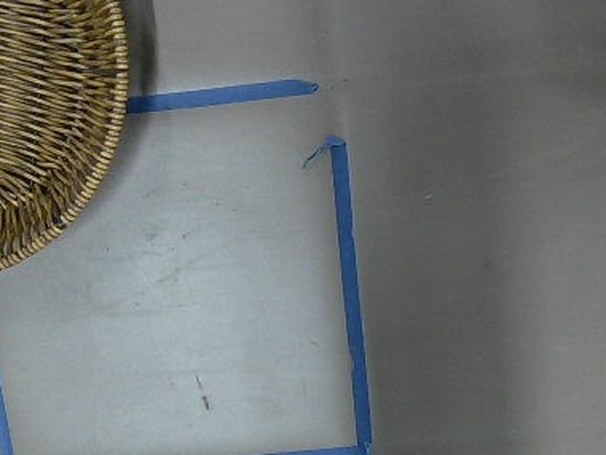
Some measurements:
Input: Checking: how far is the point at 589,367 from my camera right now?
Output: About 46.9 centimetres.
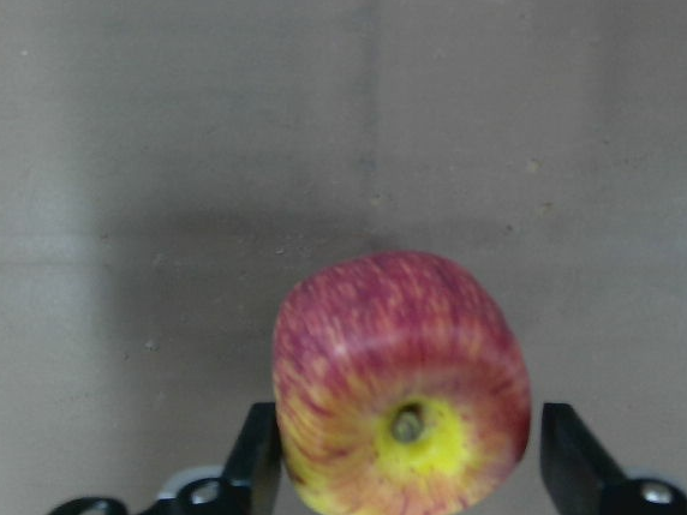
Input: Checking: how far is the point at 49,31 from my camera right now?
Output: About 18.0 centimetres.
